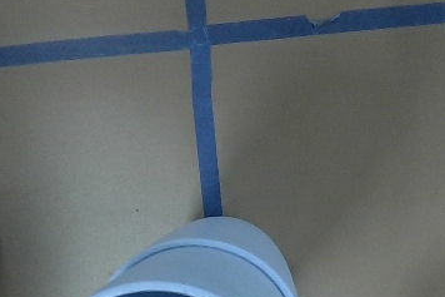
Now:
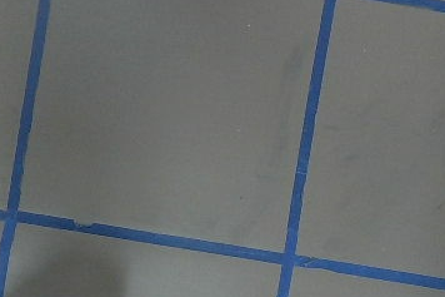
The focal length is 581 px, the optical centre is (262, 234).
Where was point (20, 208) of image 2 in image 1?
[211, 20]
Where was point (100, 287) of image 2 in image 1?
[375, 122]
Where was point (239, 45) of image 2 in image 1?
out of view
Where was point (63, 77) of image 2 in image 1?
out of view
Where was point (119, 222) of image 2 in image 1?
out of view
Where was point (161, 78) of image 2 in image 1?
out of view
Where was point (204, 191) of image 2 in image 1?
out of view
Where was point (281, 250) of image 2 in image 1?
out of view
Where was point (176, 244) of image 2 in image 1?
out of view
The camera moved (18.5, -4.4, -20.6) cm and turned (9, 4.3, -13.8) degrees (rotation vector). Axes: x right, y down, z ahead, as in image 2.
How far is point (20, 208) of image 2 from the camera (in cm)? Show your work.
In image 1: (211, 20)
Lens distortion: small
With the camera's turn undone = (211, 20) rotated by (-9, -4.3, 13.8) degrees = (210, 106)
Disparity in x = 210 - 20 = 190 px
Pixels from centre = 210 - 262 = -52 px
Depth = (focal length · move right - pixels from centre · move ahead) / disparity = (581 · 18.5 - (-52) · (-20.6)) / 190 = (10748.5 - 1071.2) / 190 = 9677.3 / 190 = 50.9 cm
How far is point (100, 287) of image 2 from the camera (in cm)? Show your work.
In image 1: (375, 122)
Lens distortion: small
With the camera's turn undone = (375, 122) rotated by (-9, -4.3, 13.8) degrees = (341, 239)
Disparity in x = 341 - 100 = 241 px
Pixels from centre = 341 - 262 = 79 px
Depth = (focal length · move right - pixels from centre · move ahead) / disparity = (581 · 18.5 - 79 · (-20.6)) / 241 = (10748.5 - (-1627.4)) / 241 = 12375.9 / 241 = 51.4 cm
